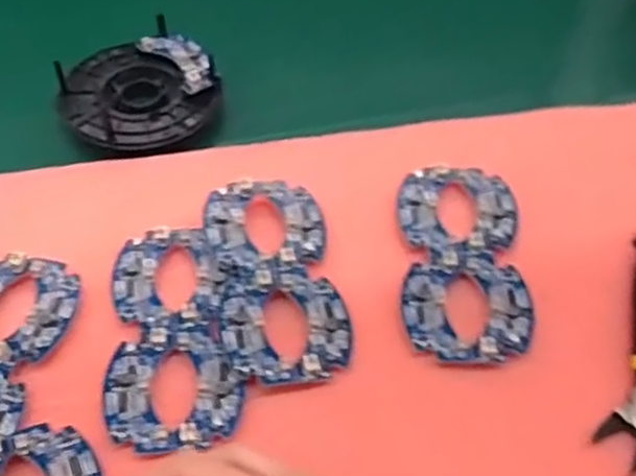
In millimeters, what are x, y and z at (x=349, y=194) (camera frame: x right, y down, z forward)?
(18, -25, 439)

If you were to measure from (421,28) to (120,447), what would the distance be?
3.420ft

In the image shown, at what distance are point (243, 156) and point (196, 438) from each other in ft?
0.626

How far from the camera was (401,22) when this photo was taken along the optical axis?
4.118ft

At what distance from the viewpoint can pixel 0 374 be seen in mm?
354

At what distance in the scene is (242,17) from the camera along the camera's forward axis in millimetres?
1296

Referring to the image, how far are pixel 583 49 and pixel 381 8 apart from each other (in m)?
0.339

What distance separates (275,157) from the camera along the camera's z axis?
0.461 metres

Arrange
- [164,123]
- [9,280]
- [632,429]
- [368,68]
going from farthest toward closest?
[368,68] → [164,123] → [9,280] → [632,429]

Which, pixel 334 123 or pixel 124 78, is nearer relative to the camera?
pixel 124 78

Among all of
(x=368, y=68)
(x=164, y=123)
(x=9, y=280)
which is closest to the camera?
(x=9, y=280)

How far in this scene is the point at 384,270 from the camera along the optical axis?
1.317 feet

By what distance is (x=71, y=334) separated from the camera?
14.52 inches

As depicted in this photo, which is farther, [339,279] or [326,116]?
[326,116]

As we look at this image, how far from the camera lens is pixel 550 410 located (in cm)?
35.4

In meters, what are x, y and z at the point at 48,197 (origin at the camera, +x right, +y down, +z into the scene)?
(-0.157, -0.023, 0.435)

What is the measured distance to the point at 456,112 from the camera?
1.289 metres

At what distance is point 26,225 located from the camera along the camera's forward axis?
1.359ft

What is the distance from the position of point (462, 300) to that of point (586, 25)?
806mm

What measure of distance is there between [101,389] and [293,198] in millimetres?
152

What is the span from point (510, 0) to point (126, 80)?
2.625ft

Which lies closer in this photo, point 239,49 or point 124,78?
point 124,78

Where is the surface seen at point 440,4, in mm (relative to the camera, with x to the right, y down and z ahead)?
(191, -365, 1213)
